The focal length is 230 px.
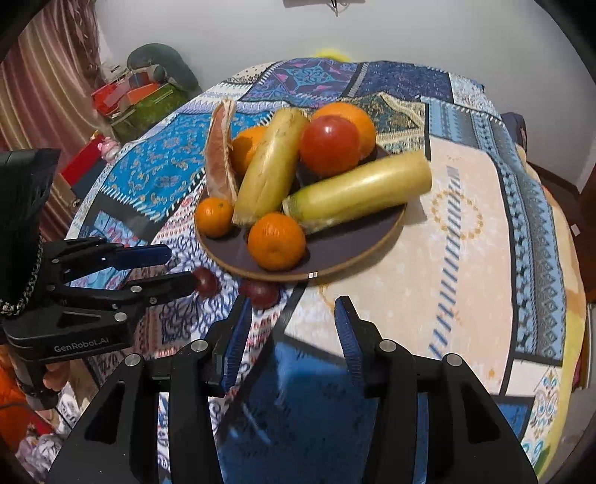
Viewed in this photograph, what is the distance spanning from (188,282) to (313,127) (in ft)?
0.462

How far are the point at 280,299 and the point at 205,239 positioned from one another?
8.2 centimetres

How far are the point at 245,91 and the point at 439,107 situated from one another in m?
0.382

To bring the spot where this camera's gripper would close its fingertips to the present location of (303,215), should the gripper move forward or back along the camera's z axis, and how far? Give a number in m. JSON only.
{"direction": "forward", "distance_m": 0.028}

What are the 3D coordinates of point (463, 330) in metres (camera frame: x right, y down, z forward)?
(0.117, 0.057, 0.117)

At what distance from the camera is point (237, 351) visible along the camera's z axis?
0.287ft

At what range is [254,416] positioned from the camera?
0.109 meters

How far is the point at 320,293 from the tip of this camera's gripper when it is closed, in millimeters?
29

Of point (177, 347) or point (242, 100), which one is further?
point (242, 100)

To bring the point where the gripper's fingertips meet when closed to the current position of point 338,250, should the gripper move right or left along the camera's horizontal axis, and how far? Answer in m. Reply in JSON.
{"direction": "right", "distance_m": 0.031}

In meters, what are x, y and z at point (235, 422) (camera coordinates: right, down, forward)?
(-0.034, 0.106, 0.107)

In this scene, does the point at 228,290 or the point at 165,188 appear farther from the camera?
the point at 165,188

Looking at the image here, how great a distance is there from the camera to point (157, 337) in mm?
151

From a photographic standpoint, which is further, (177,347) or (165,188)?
(165,188)

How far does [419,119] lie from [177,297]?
373mm

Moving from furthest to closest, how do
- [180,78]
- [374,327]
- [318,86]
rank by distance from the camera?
[180,78]
[318,86]
[374,327]

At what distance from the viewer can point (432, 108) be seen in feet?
0.909

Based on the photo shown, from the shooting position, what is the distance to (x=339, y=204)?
0.152m

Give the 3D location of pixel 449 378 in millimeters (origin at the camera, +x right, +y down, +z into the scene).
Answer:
(54, 44, 55)

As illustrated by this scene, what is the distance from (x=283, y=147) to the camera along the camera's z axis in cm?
16.2

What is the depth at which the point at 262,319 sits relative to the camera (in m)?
0.147

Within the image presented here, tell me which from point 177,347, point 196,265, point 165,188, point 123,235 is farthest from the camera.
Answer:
point 165,188

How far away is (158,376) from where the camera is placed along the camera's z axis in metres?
0.063

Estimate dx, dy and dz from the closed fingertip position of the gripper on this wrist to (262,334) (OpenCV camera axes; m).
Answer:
(-0.019, 0.020, 0.012)

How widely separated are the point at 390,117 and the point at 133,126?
4.933ft

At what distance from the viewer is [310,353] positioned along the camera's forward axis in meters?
0.130

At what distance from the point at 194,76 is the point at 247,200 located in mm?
1556
